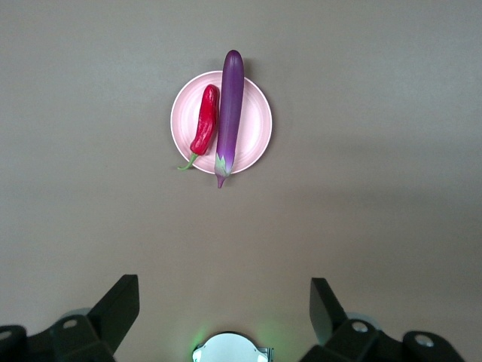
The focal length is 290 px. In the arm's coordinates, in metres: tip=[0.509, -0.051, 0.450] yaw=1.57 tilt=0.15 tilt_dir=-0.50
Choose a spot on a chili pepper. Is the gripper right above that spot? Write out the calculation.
Chili pepper: pixel (208, 111)
Going straight down, the gripper lands at: (253, 166)
Gap right in the picture ≈ -0.081 m
Gap up in the picture ≈ 0.113 m
Picture right, in the arm's axes = (cos(yaw), sin(yaw)) = (cos(1.57), sin(1.57)) = (0.001, 1.000)
Picture up, in the arm's axes = (-sin(yaw), cos(yaw)) = (-1.000, 0.001)
Move = gap right · picture right + gap up · picture up = -0.081 · (0.001, 1.000) + 0.113 · (-1.000, 0.001) = (-0.113, -0.081) m
New position = tip + move = (0.509, -0.051) + (-0.113, -0.081) = (0.396, -0.132) m
Distance to move = √((-0.113)² + (-0.081)²) = 0.139 m
Lined up (within 0.02 m)? 0.139 ≥ 0.02, so no
